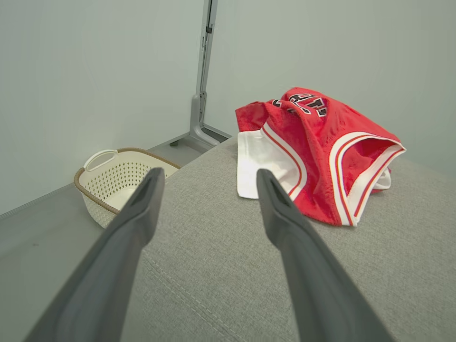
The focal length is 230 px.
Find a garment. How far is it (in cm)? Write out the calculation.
Position in the image: (327, 151)
Edge pixels: (240, 131), (390, 178)
Span in pixels = sqrt((390 - 240)^2 + (178 - 131)^2) = 157 px
True span: about 21.8 cm
Depth = focal length * true span / span in pixels = 230 * 21.8 / 157 = 31.9 cm
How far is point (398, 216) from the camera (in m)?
0.290
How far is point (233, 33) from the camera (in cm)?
88.4
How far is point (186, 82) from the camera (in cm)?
89.5
